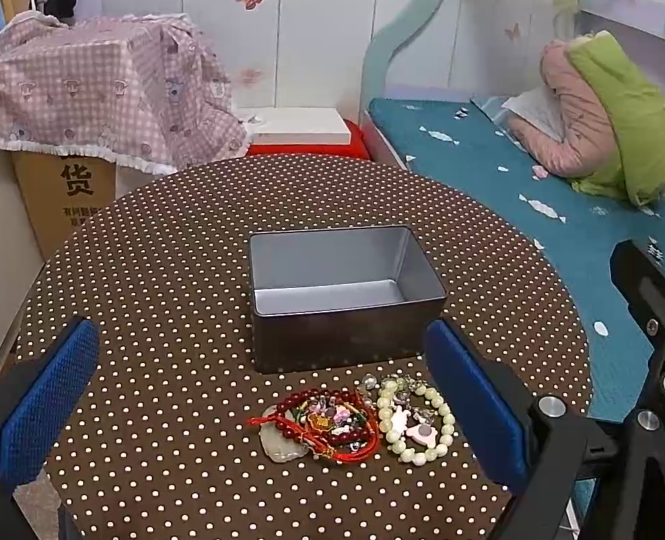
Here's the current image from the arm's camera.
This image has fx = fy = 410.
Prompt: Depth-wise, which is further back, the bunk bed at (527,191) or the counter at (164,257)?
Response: The farther one is the bunk bed.

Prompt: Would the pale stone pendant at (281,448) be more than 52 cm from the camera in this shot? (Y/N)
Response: N.

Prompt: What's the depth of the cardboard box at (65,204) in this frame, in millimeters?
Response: 1014 mm or so.

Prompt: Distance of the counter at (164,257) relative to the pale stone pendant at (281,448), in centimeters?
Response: That's roughly 24.0 cm.

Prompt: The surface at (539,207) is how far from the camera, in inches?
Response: The depth is 43.8 in.

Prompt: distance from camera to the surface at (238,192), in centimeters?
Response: Depth: 50.2 cm.

